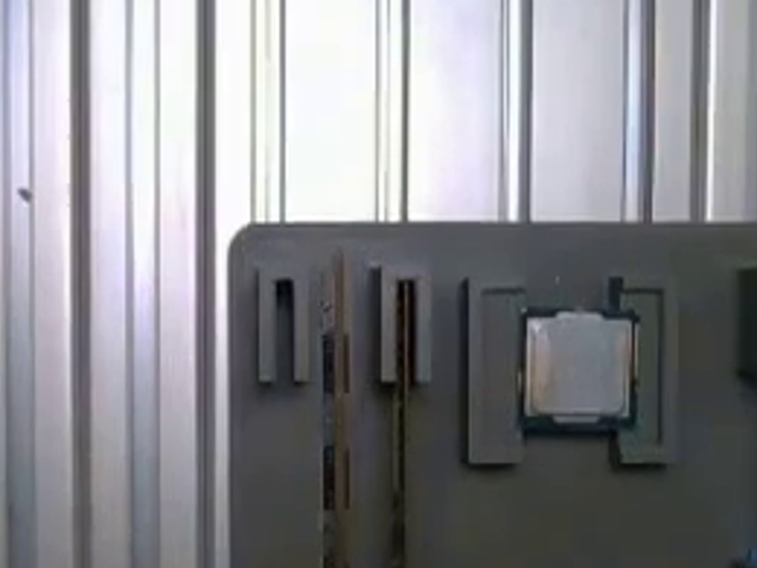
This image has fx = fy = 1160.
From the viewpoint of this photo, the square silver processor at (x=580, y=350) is 34.7 cm away.
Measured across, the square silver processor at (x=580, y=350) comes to 3.4 cm.
